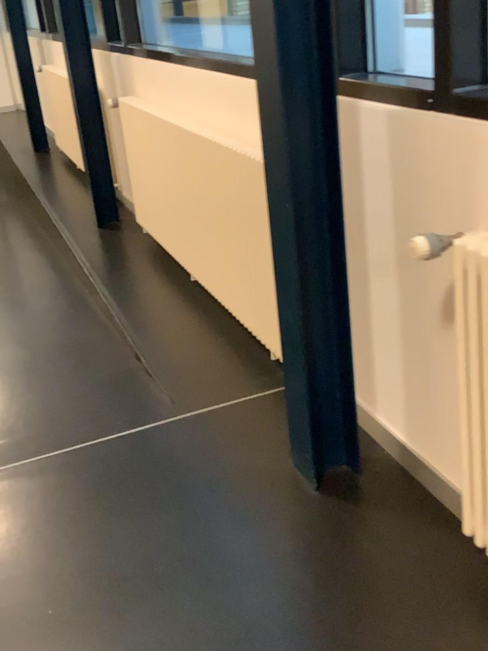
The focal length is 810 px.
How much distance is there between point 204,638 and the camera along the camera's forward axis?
191cm

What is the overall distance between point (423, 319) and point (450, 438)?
315 millimetres

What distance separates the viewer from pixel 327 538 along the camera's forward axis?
2188 millimetres

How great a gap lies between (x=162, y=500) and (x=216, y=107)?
158 cm

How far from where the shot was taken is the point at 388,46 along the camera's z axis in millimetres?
2215

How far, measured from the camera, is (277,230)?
6.99 ft

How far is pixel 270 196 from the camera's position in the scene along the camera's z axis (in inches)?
83.8

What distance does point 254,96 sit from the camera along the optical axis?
223 centimetres

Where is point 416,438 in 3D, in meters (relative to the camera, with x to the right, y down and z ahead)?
(0.49, 0.32, 2.35)

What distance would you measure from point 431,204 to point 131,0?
325cm

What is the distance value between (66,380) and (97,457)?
0.69 m

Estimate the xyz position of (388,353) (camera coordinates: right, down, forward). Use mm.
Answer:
(424, 82, 2398)

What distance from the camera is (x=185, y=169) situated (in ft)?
11.7

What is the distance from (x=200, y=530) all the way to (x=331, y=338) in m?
0.64

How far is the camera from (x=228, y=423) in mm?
2793

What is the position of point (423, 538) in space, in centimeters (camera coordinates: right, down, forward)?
(46, 54, 214)

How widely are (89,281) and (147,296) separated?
60 cm

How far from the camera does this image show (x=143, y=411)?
295 cm
